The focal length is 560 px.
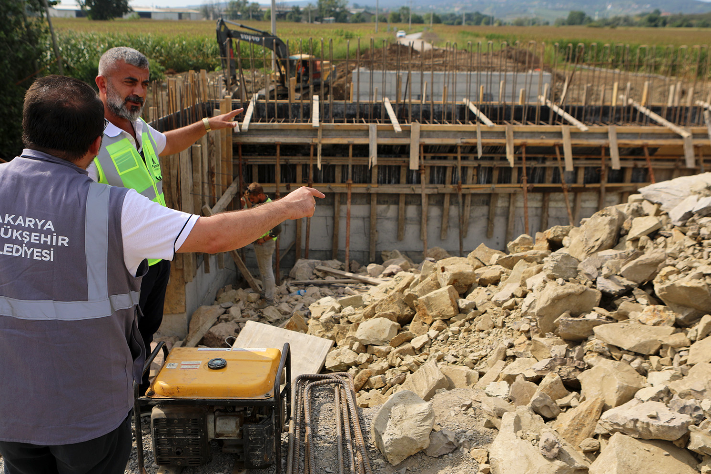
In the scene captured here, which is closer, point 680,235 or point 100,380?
point 100,380

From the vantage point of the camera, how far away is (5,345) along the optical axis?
1820 millimetres

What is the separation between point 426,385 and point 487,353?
96 centimetres

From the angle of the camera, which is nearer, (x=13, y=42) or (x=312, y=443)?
(x=312, y=443)

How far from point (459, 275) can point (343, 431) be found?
10.2ft

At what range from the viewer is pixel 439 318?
628 cm

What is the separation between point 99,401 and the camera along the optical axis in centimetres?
192

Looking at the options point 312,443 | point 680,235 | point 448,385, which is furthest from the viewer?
point 680,235

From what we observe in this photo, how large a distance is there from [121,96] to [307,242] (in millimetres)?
7023

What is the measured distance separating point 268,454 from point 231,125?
7.09 ft

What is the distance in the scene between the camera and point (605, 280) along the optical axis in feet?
17.6

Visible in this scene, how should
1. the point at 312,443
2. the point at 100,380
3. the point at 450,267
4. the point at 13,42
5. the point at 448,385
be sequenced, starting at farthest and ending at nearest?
1. the point at 13,42
2. the point at 450,267
3. the point at 448,385
4. the point at 312,443
5. the point at 100,380

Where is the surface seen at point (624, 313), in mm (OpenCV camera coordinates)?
(2379, 670, 5099)

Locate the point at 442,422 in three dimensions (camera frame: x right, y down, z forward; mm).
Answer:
(650, 1380, 4293)

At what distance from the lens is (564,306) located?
508 cm

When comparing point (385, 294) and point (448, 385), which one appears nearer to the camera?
point (448, 385)

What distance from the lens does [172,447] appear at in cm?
350

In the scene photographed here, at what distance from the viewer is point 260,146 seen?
10185 millimetres

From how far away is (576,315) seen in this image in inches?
201

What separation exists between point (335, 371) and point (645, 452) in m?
3.00

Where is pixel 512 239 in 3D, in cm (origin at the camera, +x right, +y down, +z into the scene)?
(302, 4, 1090)

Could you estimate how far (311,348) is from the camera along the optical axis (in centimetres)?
564

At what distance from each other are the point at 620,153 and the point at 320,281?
20.6 feet
